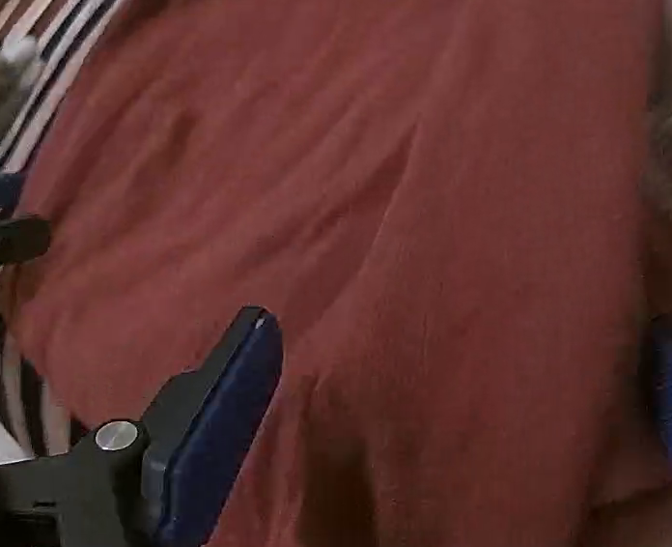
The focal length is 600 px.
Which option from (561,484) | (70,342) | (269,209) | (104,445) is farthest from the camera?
(70,342)

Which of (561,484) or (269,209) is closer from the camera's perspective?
(561,484)

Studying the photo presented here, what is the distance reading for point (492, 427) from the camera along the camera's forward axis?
119 millimetres

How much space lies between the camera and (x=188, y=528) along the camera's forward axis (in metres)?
0.077

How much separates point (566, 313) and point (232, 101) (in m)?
0.172

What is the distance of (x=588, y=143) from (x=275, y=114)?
130mm

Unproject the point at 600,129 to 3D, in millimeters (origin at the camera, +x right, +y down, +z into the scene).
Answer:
(59, -31, 121)

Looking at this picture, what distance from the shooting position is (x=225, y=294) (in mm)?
193

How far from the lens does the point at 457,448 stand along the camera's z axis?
12.2cm

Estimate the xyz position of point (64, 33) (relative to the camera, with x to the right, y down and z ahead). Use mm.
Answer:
(-272, -212, 498)

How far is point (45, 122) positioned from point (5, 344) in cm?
18.5

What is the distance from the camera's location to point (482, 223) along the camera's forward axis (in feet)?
0.430

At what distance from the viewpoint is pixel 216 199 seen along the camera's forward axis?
0.219 m

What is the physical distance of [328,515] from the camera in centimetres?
13.7

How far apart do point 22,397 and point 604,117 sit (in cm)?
30.4

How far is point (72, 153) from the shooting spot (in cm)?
27.9

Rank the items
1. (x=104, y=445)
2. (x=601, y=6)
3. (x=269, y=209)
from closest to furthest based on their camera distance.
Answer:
(x=104, y=445)
(x=601, y=6)
(x=269, y=209)

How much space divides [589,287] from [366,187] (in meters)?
0.082

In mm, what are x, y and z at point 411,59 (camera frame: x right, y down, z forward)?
(25, -72, 190)

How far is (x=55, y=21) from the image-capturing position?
534 mm

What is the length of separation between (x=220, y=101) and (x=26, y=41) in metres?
0.372

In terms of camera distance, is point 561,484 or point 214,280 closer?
point 561,484

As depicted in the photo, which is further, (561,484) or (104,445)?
(561,484)
